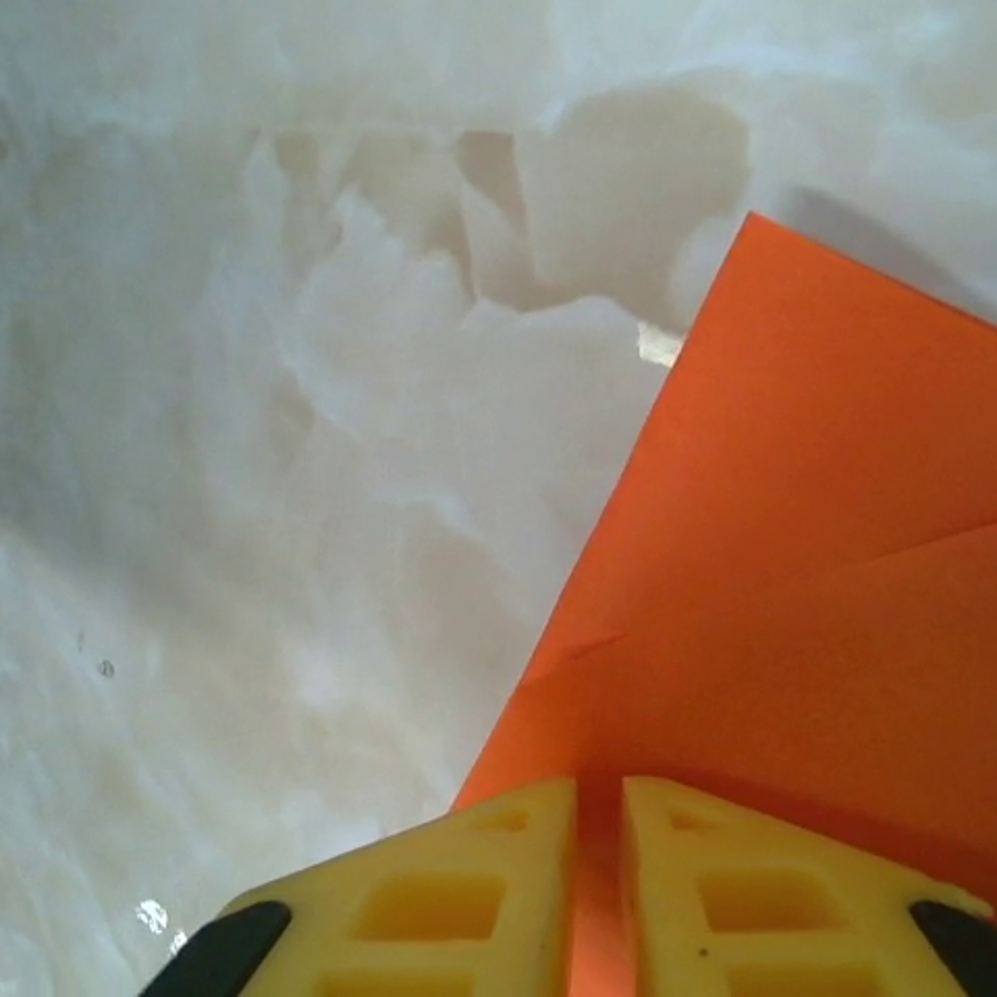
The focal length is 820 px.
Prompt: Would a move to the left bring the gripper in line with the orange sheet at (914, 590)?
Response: nope

